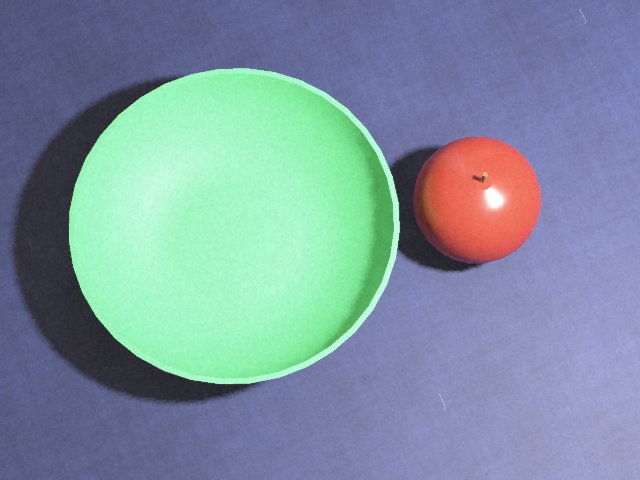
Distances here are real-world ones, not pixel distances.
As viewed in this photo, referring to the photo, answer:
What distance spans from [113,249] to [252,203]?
3.31 inches

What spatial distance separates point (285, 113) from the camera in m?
0.778

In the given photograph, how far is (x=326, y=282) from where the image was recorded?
0.765 metres

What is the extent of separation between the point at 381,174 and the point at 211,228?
0.105 meters

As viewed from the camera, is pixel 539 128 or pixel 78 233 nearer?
pixel 78 233

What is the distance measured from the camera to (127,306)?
0.748 metres

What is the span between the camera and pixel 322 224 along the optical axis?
0.779 m

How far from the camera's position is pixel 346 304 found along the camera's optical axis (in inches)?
29.42

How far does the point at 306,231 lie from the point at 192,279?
7.0cm

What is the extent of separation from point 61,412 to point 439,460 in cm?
21.0

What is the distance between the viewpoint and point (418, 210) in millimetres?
743

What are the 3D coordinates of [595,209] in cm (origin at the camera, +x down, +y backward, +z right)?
(-1.8, -78.6, 15.9)

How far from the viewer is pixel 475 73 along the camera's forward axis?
2.659 ft

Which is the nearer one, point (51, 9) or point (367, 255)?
point (367, 255)

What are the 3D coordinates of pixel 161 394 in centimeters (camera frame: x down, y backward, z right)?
(8.6, -75.6, -8.8)

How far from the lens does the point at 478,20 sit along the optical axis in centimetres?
82.0
